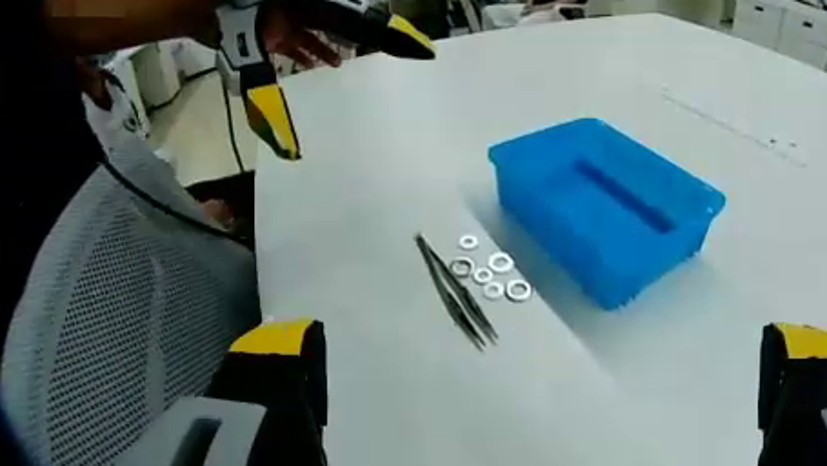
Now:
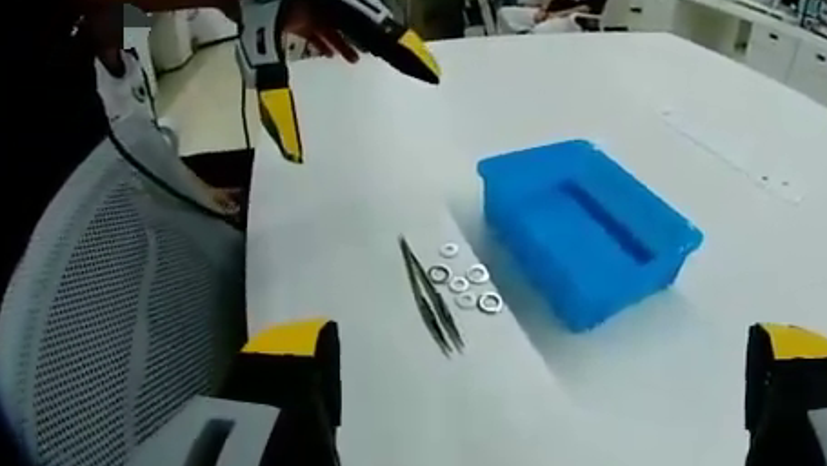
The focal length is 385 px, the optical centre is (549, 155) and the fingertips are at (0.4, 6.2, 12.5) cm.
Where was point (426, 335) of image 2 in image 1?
[455, 330]
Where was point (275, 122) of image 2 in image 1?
[266, 118]
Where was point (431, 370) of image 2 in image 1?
[463, 364]
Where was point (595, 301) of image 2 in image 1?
[624, 276]
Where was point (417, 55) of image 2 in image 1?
[407, 33]
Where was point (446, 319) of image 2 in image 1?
[475, 311]
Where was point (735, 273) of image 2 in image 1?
[756, 235]
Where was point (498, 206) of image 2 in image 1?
[514, 191]
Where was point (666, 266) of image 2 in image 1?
[691, 234]
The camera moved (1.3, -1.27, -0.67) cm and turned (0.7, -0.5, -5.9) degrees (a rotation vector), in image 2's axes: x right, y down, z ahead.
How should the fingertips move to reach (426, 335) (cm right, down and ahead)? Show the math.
Same point in image 1: (455, 330)
Lens distortion: too large to triangulate
Depth ~ 23.4 cm
Right of the camera ~ -8.5 cm
Down from the camera ~ 12.3 cm
Offset = (right, down, depth) - fingertips = (-8.5, 12.3, 23.4) - (0.4, 6.2, 12.5) = (-8.9, 6.1, 10.9) cm
Is that point where the fingertips would close? no
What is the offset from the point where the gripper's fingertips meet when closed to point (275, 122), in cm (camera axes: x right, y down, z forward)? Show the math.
Same point in image 1: (266, 118)
Lens distortion: too large to triangulate
Depth ~ 21.1 cm
Right of the camera ~ -18.5 cm
Down from the camera ~ -2.2 cm
Offset = (right, down, depth) - fingertips = (-18.5, -2.2, 21.1) - (0.4, 6.2, 12.5) = (-18.9, -8.4, 8.6) cm
Is that point where the fingertips would close? no
